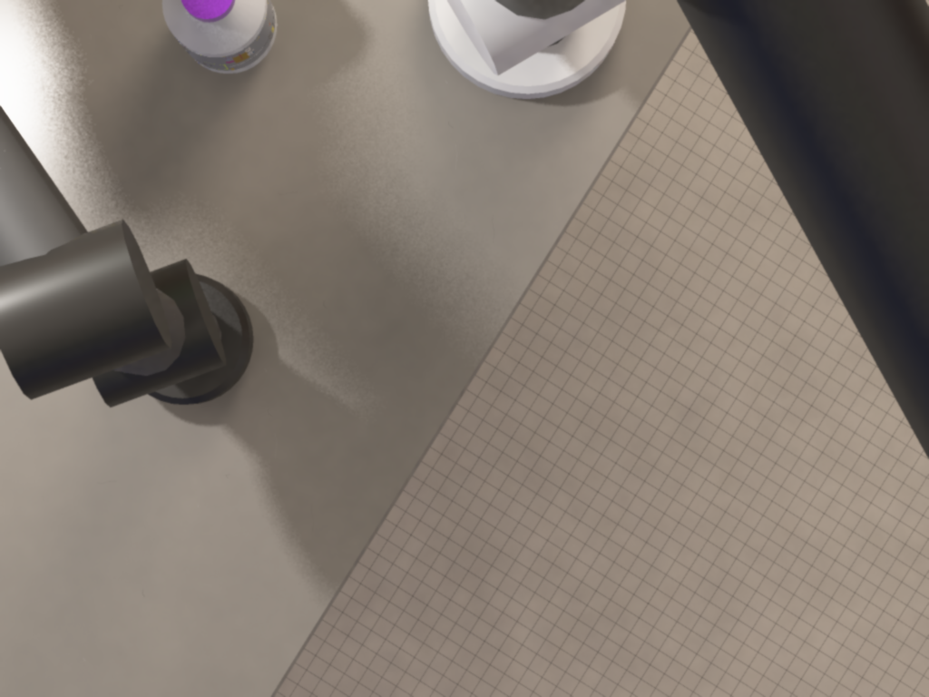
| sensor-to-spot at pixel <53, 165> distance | 5 feet |
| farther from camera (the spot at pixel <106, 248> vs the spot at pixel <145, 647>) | the spot at pixel <145, 647> |
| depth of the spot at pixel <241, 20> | 5 feet |
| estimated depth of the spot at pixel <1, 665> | 5 feet |
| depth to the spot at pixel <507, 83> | 5 feet |
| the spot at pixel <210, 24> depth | 5 feet |
